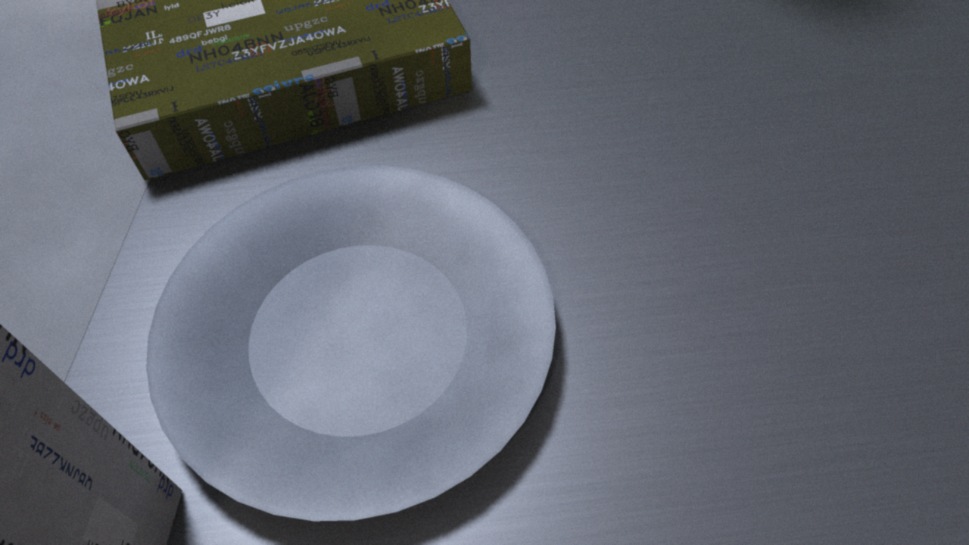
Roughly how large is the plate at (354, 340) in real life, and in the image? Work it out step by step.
Actual size ≈ 14.5 cm
Opposite edges: (157, 416), (544, 269)
Apparent size = √((544 - 157)² + (416 - 269)²) = 414 px
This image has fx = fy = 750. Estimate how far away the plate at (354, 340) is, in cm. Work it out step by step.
Depth = focal length · actual size / apparent size = 750 · 14.5 / 414 = 26.3 cm
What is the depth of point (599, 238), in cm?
31.0
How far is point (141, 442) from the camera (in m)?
0.263
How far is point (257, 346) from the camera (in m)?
0.279
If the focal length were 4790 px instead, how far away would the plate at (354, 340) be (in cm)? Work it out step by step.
Depth = focal length · actual size / apparent size = 4790 · 14.5 / 414 = 167.8 cm
